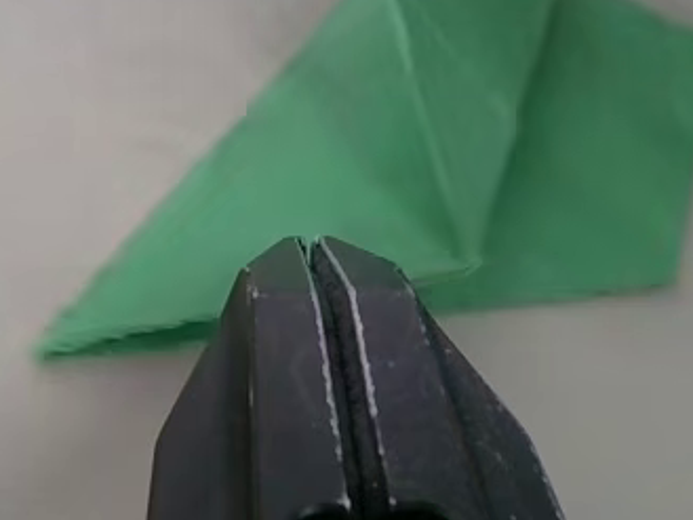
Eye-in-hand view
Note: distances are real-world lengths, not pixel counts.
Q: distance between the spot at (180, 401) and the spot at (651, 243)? 9.9 cm
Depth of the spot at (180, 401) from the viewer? 6.9 cm
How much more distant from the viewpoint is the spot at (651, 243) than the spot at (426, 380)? 7.5 cm
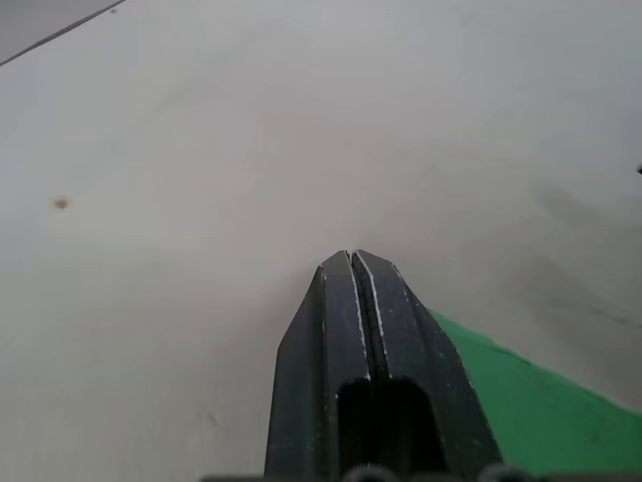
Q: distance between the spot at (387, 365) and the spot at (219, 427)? 4.3 cm
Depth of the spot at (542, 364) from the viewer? 8.9 cm
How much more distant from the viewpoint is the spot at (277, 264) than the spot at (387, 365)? 4.7 cm
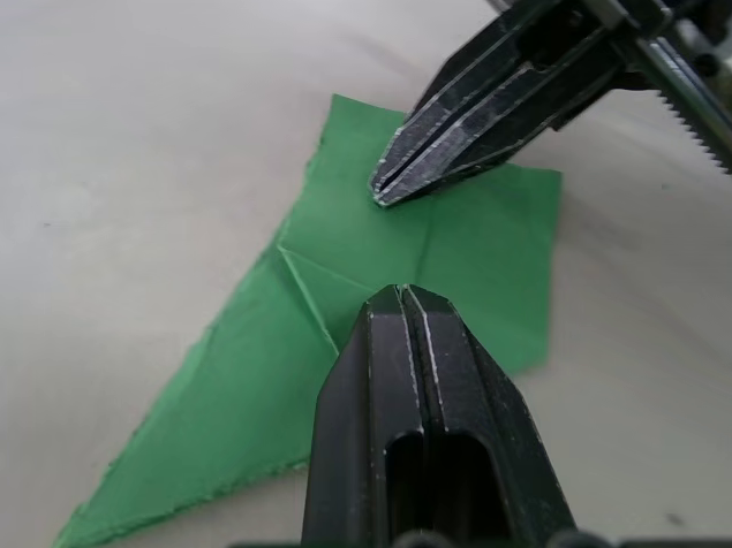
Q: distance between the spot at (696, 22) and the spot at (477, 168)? 6.4 cm
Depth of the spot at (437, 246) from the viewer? 11.9 cm
